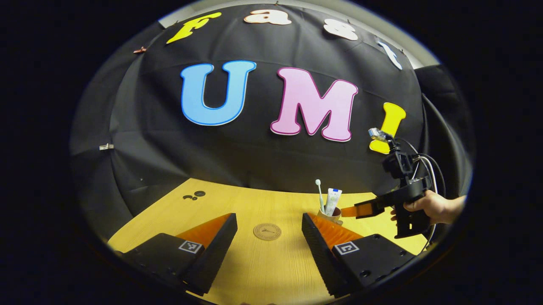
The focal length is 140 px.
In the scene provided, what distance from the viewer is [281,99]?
468 millimetres

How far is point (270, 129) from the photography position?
50.6 cm

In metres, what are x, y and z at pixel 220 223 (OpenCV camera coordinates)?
(-0.053, 0.079, 0.119)

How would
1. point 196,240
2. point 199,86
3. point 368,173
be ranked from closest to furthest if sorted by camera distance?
point 196,240 → point 199,86 → point 368,173

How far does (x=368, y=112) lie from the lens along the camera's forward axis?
1.565ft

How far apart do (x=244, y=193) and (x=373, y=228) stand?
61.2cm

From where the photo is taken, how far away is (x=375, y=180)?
0.590m

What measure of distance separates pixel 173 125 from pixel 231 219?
565 mm

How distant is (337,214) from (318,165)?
0.275 m

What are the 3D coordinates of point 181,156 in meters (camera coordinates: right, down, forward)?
(-0.419, 0.003, 0.534)

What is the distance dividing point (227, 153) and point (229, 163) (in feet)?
0.185

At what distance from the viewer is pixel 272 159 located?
1.868ft

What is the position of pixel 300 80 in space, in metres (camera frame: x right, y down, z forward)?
(0.114, -0.330, 0.442)

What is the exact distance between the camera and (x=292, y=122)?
1.636 ft

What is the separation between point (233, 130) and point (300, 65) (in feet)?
1.331

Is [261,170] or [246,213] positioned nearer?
[246,213]

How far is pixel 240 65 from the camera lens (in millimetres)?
411

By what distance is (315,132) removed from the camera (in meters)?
0.516

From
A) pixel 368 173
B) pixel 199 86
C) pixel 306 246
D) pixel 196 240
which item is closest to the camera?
pixel 196 240

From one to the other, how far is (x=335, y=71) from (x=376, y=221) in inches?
30.45

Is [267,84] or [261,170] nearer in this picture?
[267,84]

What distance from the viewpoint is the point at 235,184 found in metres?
0.634

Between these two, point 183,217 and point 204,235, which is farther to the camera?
point 183,217
